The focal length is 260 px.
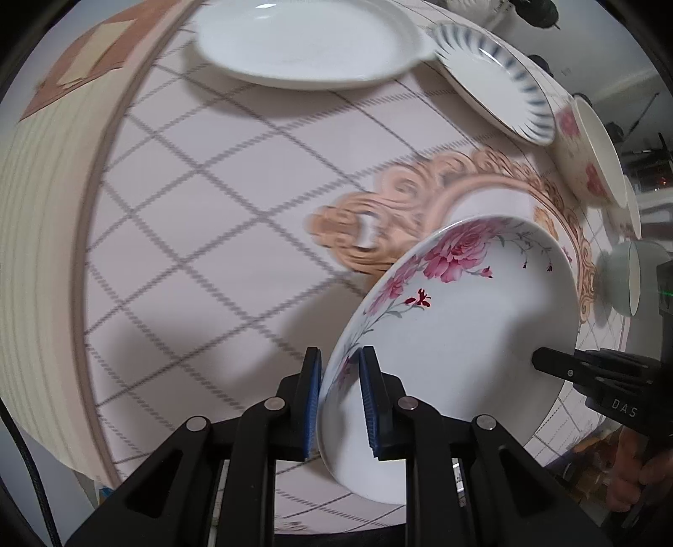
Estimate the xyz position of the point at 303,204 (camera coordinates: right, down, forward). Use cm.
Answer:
(-2.4, -5.6, 17.3)

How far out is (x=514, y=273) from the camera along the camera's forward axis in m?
0.166

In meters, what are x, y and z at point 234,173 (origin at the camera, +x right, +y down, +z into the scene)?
(-0.075, -0.081, 0.164)

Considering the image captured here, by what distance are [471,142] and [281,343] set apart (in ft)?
0.801

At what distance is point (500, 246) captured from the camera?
0.154 meters

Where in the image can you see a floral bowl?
(589,155)

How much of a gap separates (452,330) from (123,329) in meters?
0.253

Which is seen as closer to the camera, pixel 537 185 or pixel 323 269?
pixel 323 269

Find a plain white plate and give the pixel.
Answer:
[307,43]

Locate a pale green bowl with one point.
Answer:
(631, 277)

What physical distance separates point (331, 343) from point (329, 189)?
109 mm

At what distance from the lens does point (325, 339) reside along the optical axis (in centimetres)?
17.8

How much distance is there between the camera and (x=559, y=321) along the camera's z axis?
0.165m

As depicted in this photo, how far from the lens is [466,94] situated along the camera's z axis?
6.65 inches

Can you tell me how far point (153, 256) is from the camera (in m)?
0.155

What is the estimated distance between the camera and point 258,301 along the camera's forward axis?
0.170 m

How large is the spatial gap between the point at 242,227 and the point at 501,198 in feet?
0.755

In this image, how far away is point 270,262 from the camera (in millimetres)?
170

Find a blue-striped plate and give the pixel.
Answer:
(497,79)

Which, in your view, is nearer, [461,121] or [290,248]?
[290,248]
